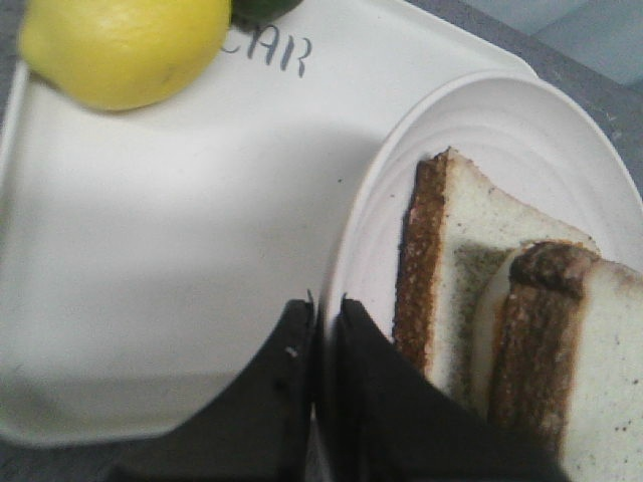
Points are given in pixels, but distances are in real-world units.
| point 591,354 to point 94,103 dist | 20.0 centimeters |
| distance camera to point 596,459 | 13.1 centimeters |
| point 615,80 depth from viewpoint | 58.8 centimeters |
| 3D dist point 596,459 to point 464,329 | 5.1 centimeters |
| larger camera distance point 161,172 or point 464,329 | Point 161,172 |
